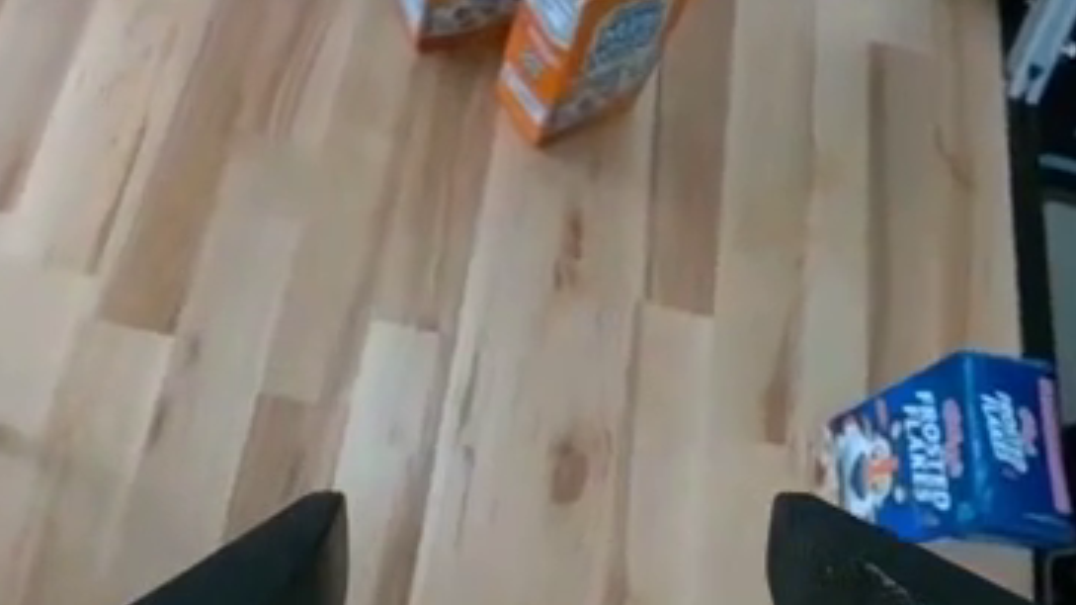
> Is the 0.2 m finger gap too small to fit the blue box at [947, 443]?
No.
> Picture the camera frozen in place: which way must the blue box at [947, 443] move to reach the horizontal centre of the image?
Left.
